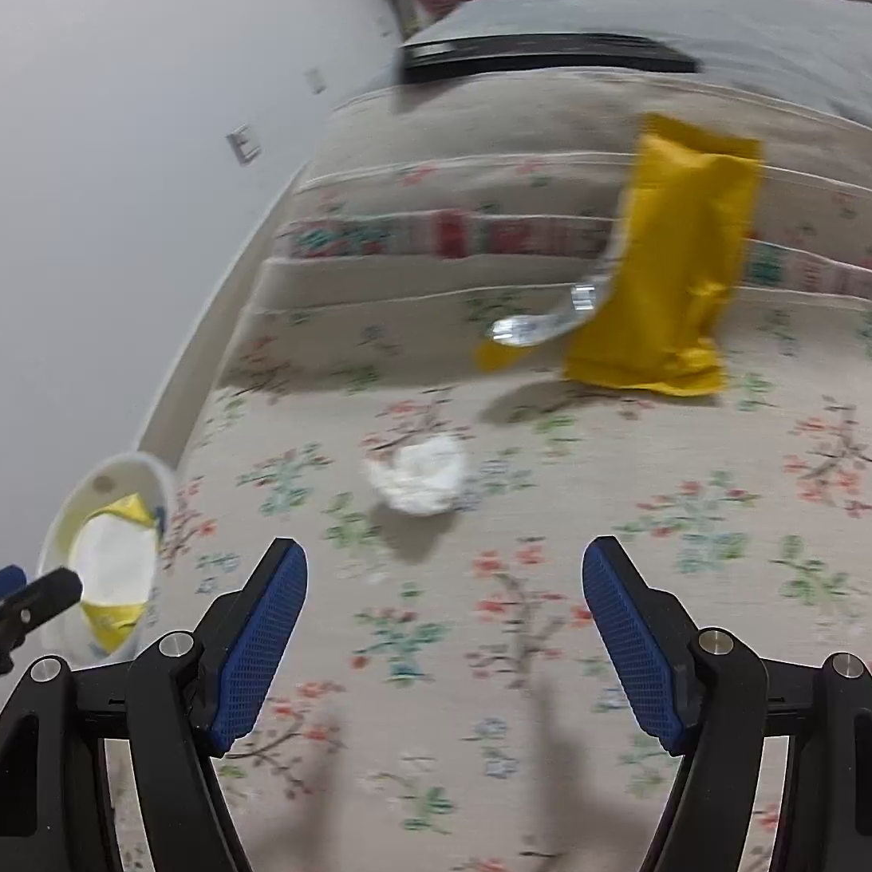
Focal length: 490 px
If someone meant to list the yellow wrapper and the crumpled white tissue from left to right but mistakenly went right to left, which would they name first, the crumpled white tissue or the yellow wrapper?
The yellow wrapper
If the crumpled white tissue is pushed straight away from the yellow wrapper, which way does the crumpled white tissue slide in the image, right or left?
Left
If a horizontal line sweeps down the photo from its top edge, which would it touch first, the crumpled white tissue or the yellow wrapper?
The yellow wrapper
